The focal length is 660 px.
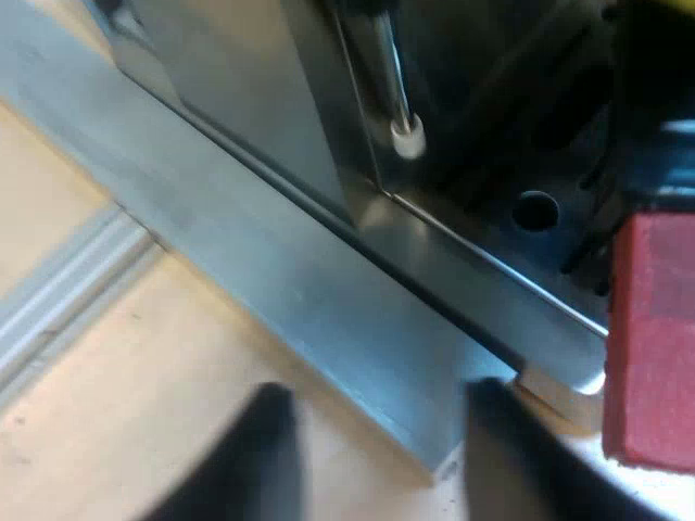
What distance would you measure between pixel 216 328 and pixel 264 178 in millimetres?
81

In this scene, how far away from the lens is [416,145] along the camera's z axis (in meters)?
0.28

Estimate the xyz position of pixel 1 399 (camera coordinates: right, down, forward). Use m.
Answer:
(-0.179, 0.062, 0.336)

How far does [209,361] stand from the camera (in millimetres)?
333

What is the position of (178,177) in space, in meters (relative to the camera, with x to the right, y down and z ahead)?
(-0.089, -0.050, 0.330)

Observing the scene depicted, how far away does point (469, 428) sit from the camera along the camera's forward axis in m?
0.26

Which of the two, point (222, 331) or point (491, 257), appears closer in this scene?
point (491, 257)

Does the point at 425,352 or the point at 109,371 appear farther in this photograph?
the point at 109,371

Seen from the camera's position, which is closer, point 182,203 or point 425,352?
point 425,352

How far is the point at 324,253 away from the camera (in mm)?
300

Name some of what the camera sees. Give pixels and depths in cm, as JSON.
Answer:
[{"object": "espresso machine", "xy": [272, 118], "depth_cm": 27.2}, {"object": "pale grooved strip", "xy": [65, 293], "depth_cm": 34.1}]

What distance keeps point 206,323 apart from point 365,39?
18.0 centimetres

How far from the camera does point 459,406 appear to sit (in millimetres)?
262

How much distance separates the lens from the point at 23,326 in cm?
33.4

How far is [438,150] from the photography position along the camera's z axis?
30.2cm

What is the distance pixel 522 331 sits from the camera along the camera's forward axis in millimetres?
267

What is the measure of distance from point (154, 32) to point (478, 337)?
0.19 metres

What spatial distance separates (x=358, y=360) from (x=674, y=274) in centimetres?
17.2
